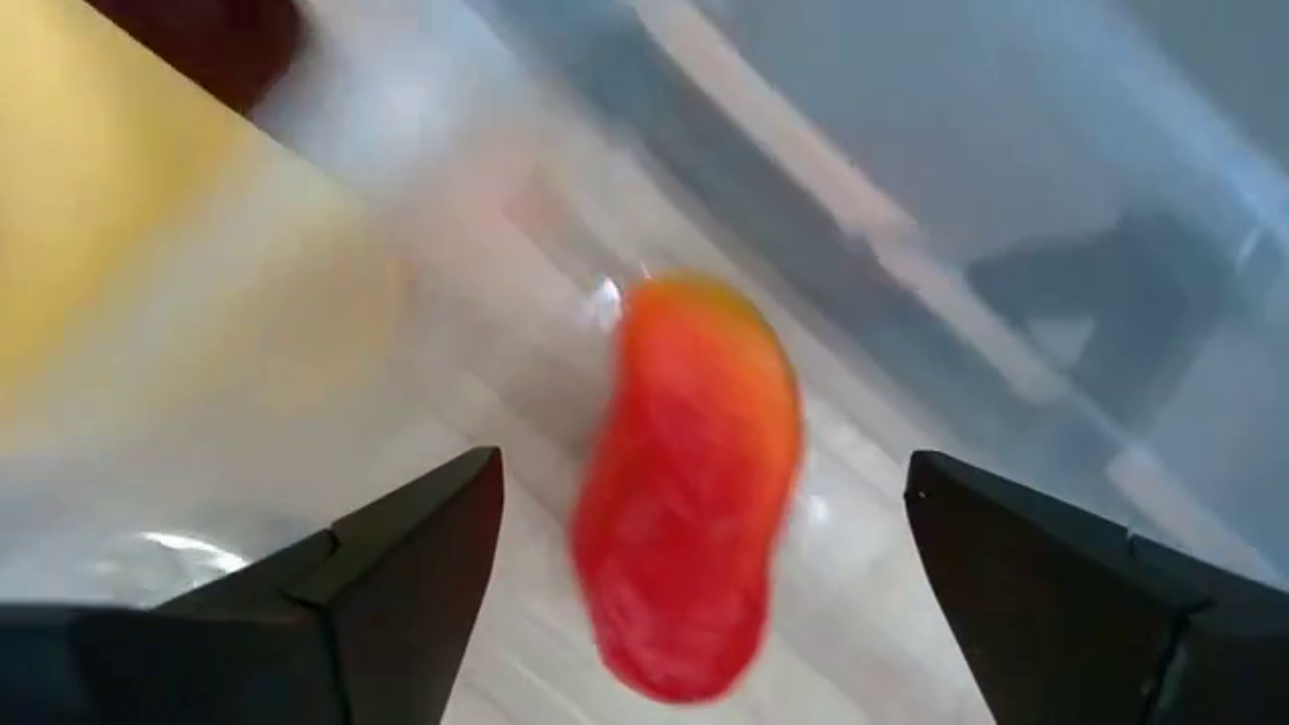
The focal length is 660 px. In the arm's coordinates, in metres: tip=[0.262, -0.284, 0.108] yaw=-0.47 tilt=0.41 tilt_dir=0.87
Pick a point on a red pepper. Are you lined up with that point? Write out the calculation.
Red pepper: pixel (687, 490)
Going straight down, the gripper lands at: (653, 439)
Error right in the picture ≈ 0.010 m
Error up in the picture ≈ -0.015 m
Picture right, in the arm's axes = (cos(yaw), sin(yaw)) = (cos(-0.47), sin(-0.47)) = (0.892, -0.453)
Picture up, in the arm's axes = (-sin(yaw), cos(yaw)) = (0.453, 0.892)
Move = error right × picture right + error up × picture up = 0.010 × (0.892, -0.453) + (-0.015) × (0.453, 0.892) = (0.002, -0.018) m
New position = tip + move = (0.262, -0.284) + (0.002, -0.018) = (0.264, -0.302) m
Distance to move = √(0.002² + (-0.018)²) = 0.018 m
Lined up (within 0.02 m)? 0.018 < 0.02, so yes
